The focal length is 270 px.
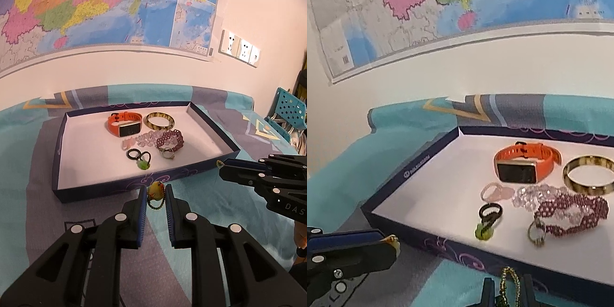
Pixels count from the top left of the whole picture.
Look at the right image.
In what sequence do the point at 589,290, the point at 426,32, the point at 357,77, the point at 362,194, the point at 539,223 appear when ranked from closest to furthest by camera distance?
the point at 589,290 → the point at 539,223 → the point at 362,194 → the point at 426,32 → the point at 357,77

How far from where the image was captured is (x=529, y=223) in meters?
0.22

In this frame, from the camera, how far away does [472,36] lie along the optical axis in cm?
41.3

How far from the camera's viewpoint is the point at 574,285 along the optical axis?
0.445ft

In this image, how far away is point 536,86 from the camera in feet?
1.28

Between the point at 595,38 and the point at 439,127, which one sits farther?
the point at 439,127

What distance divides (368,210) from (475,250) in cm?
14.6

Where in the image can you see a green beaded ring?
[511,293]

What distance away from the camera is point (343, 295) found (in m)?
0.21

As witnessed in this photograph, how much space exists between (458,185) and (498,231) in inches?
3.69

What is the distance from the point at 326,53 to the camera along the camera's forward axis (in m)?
0.68

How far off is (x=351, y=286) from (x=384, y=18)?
49.4 cm

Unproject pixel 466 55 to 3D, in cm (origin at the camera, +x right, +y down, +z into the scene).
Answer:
(0.6, -16.7, 43.8)

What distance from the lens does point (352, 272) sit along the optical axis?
5.19 inches

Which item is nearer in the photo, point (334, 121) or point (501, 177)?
point (501, 177)

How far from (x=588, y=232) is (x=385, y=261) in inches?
6.12

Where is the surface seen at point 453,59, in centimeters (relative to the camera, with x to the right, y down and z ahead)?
(-1.7, -16.6, 45.7)

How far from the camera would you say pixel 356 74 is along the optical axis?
2.107 feet
